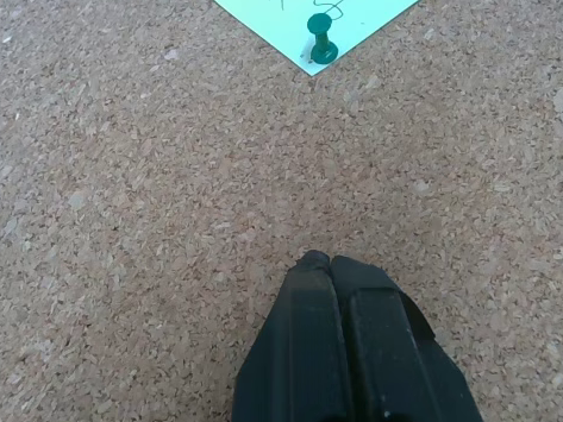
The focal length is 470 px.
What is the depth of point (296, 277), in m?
0.091
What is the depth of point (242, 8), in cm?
15.0
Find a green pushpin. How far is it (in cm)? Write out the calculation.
Location: (325, 51)
Endpoints: (319, 13), (325, 64)
Span in the image = √((325 - 319)² + (64 - 13)²) = 51 px
Physical span ≈ 1.4 cm
Depth = focal length × physical span / span in the image = 470 × 1.4 / 51 = 12.9 cm
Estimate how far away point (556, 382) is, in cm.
9.3
